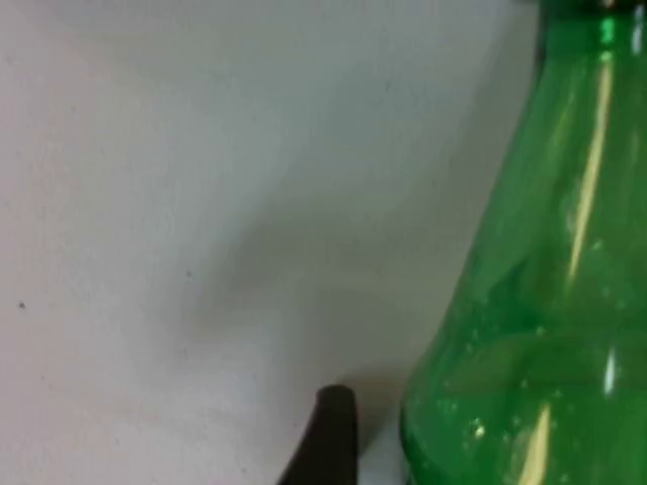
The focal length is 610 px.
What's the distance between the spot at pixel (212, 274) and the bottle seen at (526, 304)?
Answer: about 5.6 cm
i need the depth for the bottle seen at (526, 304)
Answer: about 10.3 cm
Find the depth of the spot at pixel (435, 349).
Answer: about 11.9 cm
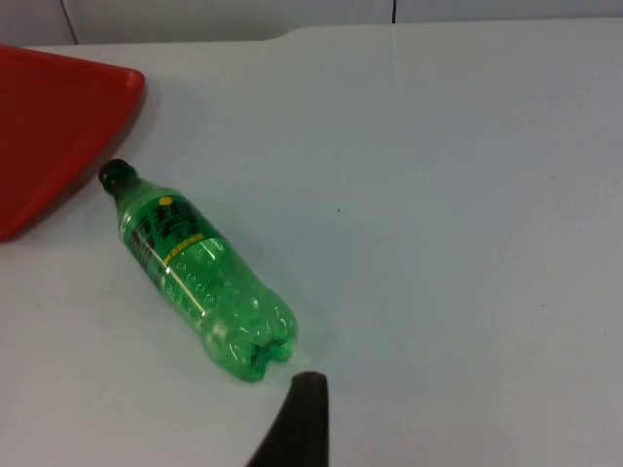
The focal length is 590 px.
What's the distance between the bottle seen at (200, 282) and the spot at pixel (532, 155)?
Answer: about 34.1 cm
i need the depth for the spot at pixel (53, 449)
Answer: about 40.3 cm
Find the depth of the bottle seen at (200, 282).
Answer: about 42.7 cm
